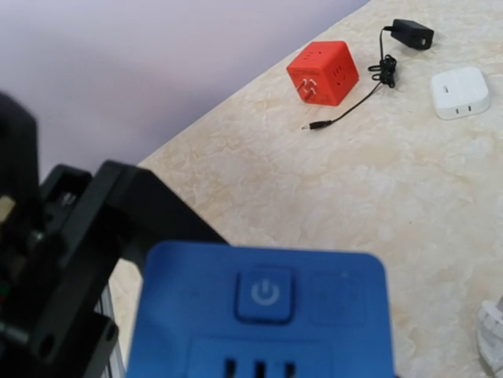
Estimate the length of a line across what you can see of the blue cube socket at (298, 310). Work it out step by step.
True size ≈ 5.9 cm
Edges: (138, 310), (388, 310)
Apparent size = 388 - 138 = 250 px
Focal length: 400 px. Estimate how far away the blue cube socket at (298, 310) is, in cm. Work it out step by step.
Distance = focal length · true size / apparent size = 400 · 5.9 / 250 = 9.4 cm
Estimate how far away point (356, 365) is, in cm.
8.2
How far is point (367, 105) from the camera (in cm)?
46.0
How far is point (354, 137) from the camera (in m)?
0.434
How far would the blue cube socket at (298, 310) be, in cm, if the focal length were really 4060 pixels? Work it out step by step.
Distance = focal length · true size / apparent size = 4060 · 5.9 / 250 = 95.8 cm
